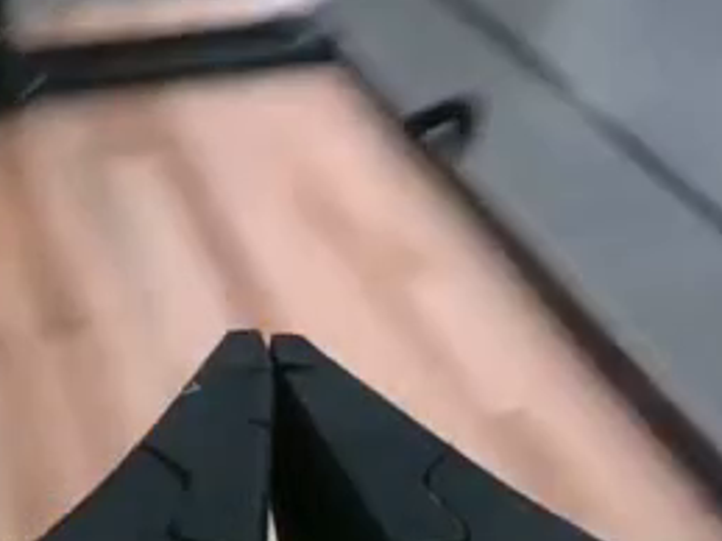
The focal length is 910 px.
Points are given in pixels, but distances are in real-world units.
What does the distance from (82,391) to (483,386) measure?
0.266 metres

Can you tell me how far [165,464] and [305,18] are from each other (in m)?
0.917

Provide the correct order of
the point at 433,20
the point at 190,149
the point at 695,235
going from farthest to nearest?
1. the point at 433,20
2. the point at 695,235
3. the point at 190,149

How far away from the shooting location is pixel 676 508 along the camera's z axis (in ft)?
1.941

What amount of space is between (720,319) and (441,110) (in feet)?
4.986

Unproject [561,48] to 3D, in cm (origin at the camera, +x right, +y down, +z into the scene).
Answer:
(61.2, -69.8, 296.0)

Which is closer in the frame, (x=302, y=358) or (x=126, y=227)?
(x=302, y=358)

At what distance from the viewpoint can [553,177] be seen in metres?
2.439

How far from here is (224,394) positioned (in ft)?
0.279

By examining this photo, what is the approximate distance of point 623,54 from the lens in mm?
2993

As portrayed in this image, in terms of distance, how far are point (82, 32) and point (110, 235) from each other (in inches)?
12.03

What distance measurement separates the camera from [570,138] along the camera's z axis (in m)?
2.591

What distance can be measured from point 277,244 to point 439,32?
7.731ft

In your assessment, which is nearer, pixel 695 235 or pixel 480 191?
pixel 480 191

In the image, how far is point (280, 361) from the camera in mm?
96

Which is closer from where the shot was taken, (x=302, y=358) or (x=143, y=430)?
(x=302, y=358)

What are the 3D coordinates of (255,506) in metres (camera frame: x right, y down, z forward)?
(-0.008, 0.017, 0.066)

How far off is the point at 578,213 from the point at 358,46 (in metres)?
1.521

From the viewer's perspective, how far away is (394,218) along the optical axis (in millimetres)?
749

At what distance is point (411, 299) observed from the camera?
682mm

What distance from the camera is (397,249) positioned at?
2.363 ft

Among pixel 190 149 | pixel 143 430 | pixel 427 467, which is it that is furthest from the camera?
pixel 190 149

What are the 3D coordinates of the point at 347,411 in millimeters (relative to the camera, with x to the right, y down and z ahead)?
(-2, 13, 84)
